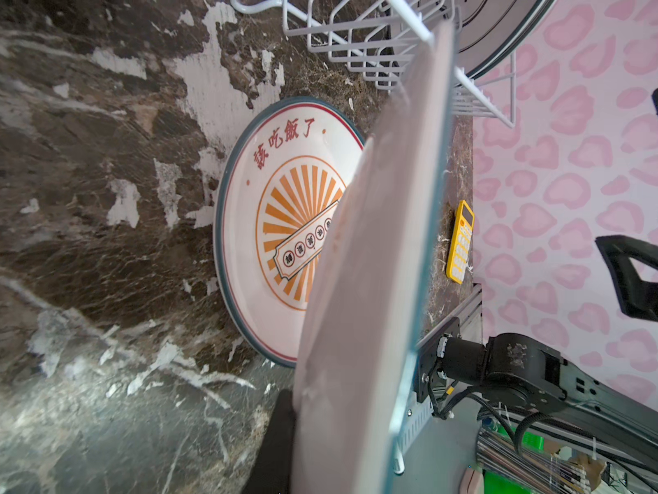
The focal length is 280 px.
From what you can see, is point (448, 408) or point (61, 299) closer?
point (61, 299)

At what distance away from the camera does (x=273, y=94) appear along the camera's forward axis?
212 mm

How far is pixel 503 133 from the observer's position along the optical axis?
68.6 cm

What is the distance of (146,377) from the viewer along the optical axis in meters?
0.15

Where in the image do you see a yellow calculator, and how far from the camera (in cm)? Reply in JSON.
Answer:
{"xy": [459, 241], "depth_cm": 54.6}

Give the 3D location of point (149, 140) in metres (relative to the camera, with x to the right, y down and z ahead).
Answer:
(-0.101, -0.056, 0.145)

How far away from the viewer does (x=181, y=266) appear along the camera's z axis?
160mm

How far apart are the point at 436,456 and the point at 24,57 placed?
25.77 inches

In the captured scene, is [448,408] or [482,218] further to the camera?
[482,218]

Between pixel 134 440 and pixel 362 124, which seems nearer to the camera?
pixel 134 440

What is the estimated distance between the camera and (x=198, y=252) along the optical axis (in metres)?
0.17

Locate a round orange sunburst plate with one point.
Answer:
(368, 299)

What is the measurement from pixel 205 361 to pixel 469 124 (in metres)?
0.67

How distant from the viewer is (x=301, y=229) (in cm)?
23.0

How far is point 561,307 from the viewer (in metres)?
0.66

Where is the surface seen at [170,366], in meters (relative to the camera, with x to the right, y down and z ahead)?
(-0.095, 0.066, 0.157)

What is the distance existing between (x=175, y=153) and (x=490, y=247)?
75.8 centimetres

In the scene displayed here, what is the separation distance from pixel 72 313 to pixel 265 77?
18.7cm

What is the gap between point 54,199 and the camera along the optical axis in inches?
4.54
